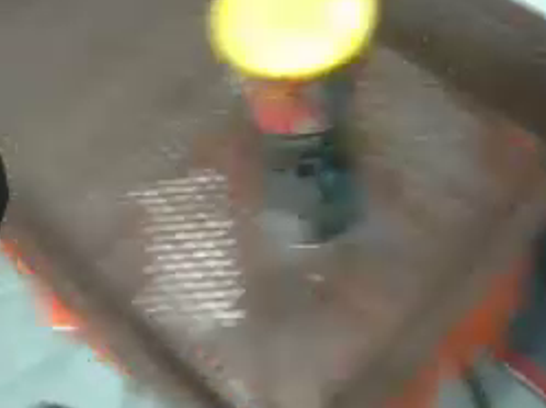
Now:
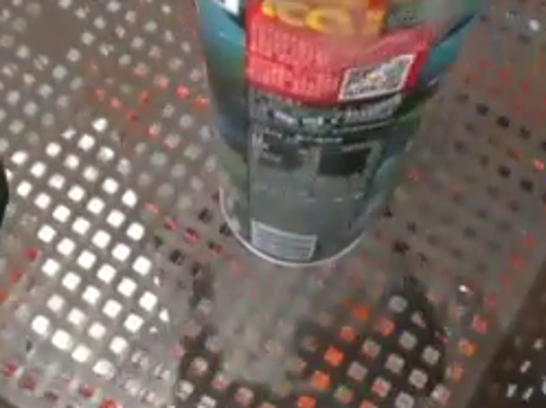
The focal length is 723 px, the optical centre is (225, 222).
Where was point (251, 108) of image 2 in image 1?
[264, 142]
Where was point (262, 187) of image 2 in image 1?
[282, 193]
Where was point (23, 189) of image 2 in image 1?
[165, 191]
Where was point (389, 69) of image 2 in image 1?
[319, 133]
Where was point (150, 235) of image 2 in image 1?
[232, 228]
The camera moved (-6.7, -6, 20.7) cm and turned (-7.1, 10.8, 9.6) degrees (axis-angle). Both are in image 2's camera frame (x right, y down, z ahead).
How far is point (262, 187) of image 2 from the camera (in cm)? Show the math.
Same point in image 1: (282, 193)
Lens distortion: small
Without the rotation = (282, 193) rotated by (7.1, -10.8, -9.6) degrees = (132, 104)
Parallax in x = 132 - 262 = -130 px
Pixels from centre = 132 - 225 = -93 px
Depth = (focal length * move right - pixels from centre * move ahead) / parallax = (723 * (-6.7) - (-93) * 20.7) / (-130) = (-4844.1 - (-1925.1)) / (-130) = -2919 / (-130) = 22.5 cm
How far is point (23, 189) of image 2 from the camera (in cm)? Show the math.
Same point in image 1: (165, 191)
Lens distortion: small
Without the rotation = (165, 191) rotated by (7.1, -10.8, -9.6) degrees = (10, 121)
Parallax in y = 121 - 189 = -68 px
Pixels from centre = 121 - 222 = -101 px
Depth = (focal length * move down - pixels from centre * move ahead) / parallax = (723 * (-6) - (-101) * 20.7) / (-68) = (-4338 - (-2090.7)) / (-68) = -2247.3 / (-68) = 33.0 cm
